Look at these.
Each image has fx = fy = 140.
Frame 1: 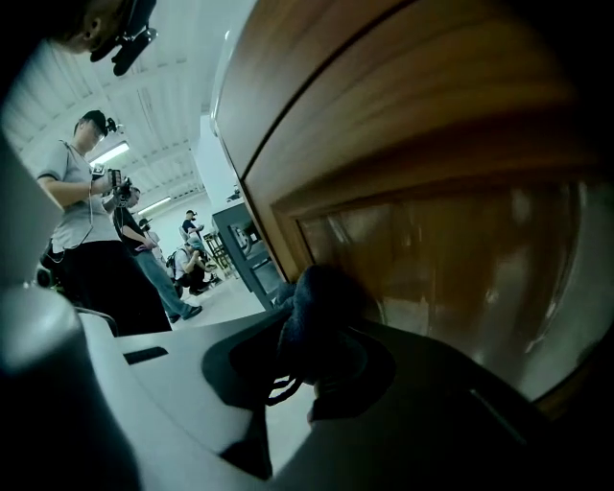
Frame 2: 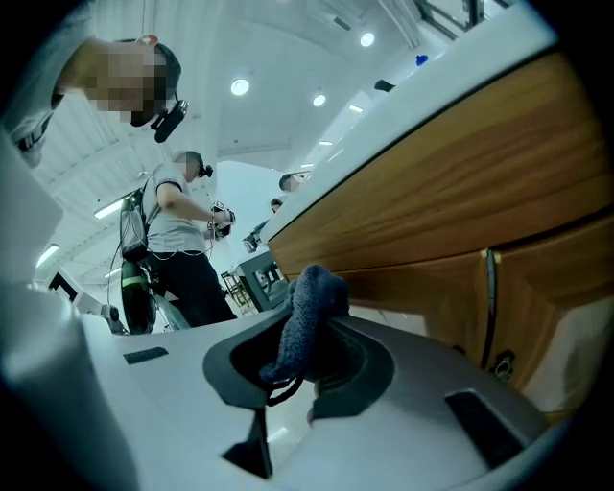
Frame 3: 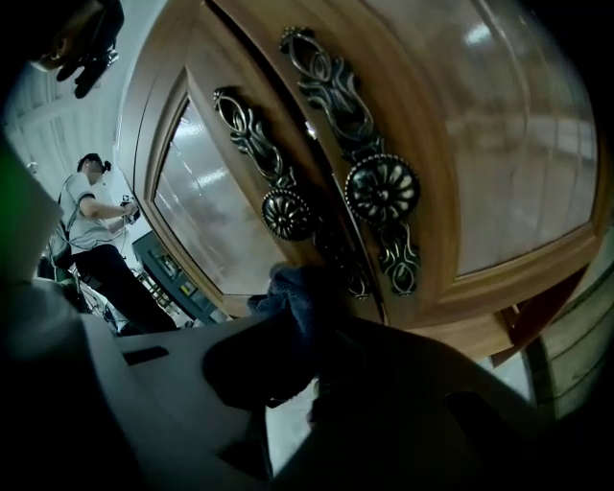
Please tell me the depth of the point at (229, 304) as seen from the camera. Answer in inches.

8.3 inches

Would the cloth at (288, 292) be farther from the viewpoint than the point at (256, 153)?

yes

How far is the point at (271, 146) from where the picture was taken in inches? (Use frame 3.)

2.7 inches

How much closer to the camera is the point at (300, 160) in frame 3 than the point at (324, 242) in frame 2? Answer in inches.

2.8 inches

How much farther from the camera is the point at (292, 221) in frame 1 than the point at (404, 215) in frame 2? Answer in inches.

0.9 inches

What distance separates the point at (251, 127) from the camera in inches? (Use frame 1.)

2.9 inches

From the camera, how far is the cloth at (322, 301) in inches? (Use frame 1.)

3.5 inches

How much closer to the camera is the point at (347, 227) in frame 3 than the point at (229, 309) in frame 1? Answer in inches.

45.0 inches

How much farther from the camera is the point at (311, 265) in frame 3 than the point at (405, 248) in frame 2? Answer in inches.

0.8 inches

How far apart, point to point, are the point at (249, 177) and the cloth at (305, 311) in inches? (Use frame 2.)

169.1 inches

